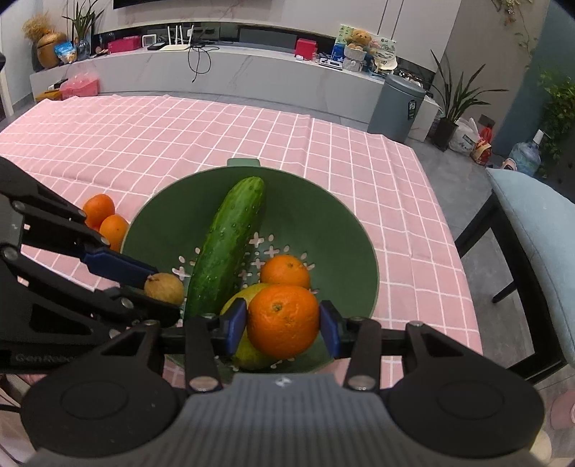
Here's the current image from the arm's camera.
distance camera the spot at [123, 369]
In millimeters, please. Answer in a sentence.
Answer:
The distance from the camera to the spot at [123, 369] is 54 mm.
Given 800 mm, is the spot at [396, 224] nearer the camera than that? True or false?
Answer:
True
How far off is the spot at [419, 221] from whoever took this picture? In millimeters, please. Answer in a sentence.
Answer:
The camera sees the spot at [419, 221] at a depth of 387 mm.
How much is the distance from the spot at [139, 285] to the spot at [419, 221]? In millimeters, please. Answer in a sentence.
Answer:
As the crow flies, the spot at [139, 285] to the spot at [419, 221] is 389 mm.
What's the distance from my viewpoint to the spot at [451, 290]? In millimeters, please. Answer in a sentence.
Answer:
In this image, the depth of the spot at [451, 290] is roughly 309 mm.
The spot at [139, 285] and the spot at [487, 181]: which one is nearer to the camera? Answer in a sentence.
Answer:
From the camera's viewpoint, the closer of the spot at [139, 285] and the spot at [487, 181] is the spot at [139, 285].
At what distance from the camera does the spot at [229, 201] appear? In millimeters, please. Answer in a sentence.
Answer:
The spot at [229, 201] appears at a camera distance of 240 mm.
